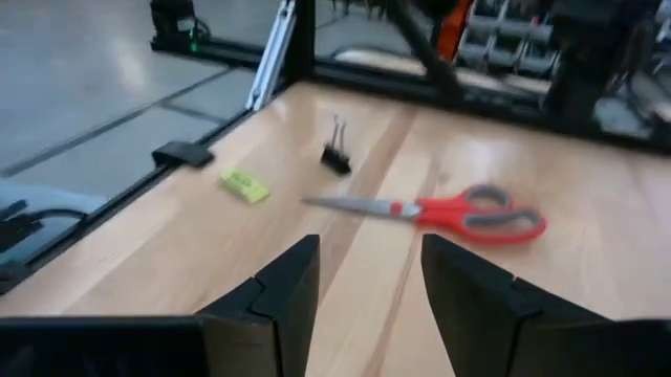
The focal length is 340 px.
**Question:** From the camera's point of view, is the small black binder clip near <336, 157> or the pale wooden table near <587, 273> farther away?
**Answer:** The small black binder clip.

